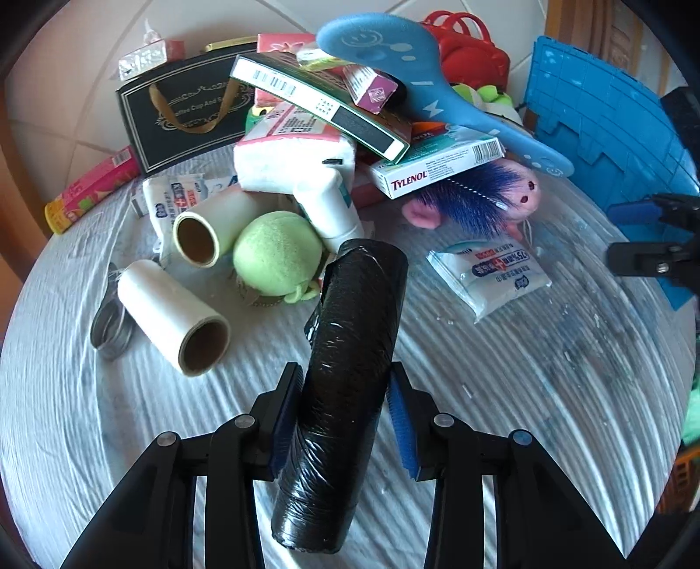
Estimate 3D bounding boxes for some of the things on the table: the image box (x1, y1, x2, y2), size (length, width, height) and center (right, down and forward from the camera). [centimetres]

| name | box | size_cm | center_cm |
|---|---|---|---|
| white plastic film roll | [117, 260, 230, 376] | [9.9, 4.4, 4.4] | [-13.1, 2.1, 16.3] |
| green plush ball | [233, 211, 322, 303] | [6.1, 4.9, 5.1] | [-5.2, -1.6, 19.1] |

